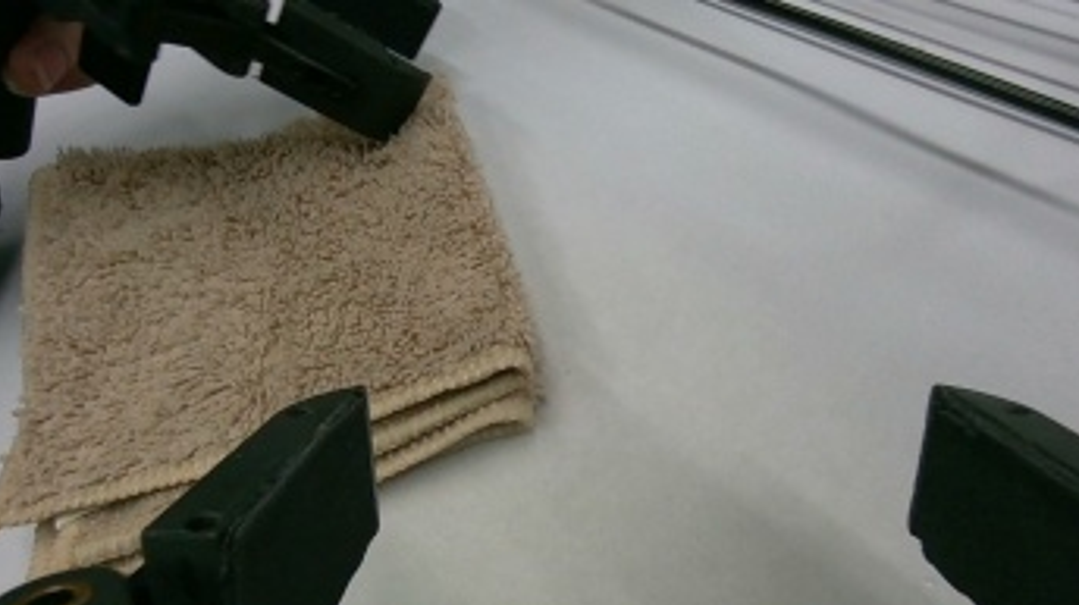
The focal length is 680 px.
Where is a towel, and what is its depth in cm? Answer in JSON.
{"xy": [268, 271], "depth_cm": 18.3}
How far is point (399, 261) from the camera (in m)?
0.175
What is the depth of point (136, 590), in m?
0.063
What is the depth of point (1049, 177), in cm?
16.6
